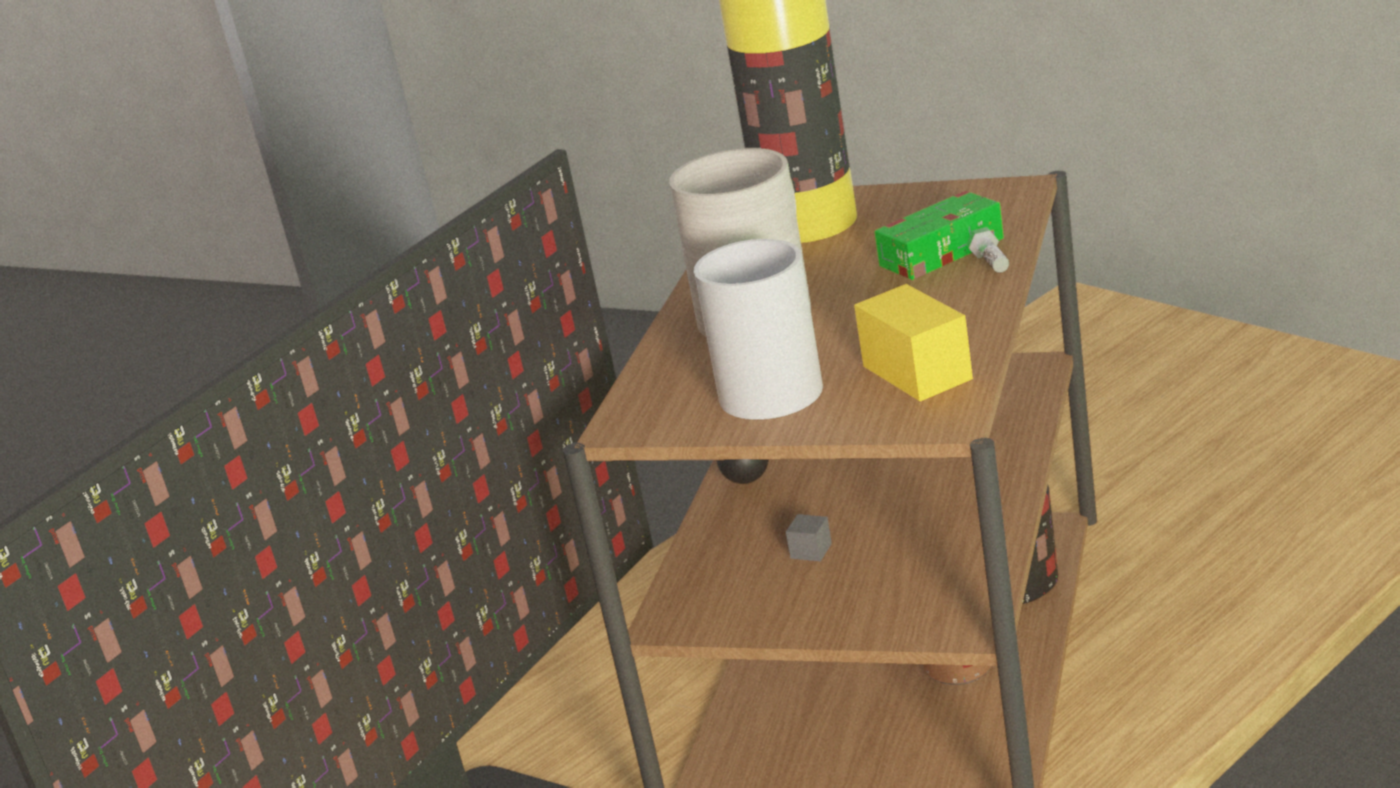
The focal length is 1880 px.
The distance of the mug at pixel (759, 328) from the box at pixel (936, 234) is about 0.7 ft.
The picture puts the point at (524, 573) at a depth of 4.3 ft.
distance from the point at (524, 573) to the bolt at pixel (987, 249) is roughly 1.3 ft
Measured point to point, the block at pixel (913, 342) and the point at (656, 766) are 1.2 ft apart.
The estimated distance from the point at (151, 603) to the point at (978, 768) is 2.0 ft.
